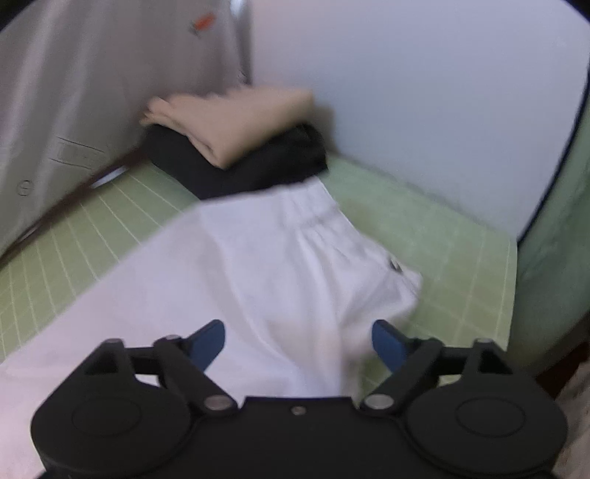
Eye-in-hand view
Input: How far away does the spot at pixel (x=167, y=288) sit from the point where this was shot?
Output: Approximately 23.8 cm
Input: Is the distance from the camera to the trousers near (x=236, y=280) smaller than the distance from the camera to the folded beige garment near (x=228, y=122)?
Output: Yes
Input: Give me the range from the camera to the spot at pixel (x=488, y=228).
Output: Approximately 37.8 cm
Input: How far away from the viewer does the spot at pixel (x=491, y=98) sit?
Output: Approximately 27.4 cm
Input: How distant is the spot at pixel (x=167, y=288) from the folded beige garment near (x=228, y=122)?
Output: Approximately 23.8 cm
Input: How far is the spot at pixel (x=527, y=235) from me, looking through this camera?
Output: Approximately 35.6 cm
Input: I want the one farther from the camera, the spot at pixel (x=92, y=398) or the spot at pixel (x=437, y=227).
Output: The spot at pixel (x=437, y=227)
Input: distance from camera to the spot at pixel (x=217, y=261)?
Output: Approximately 25.4 cm
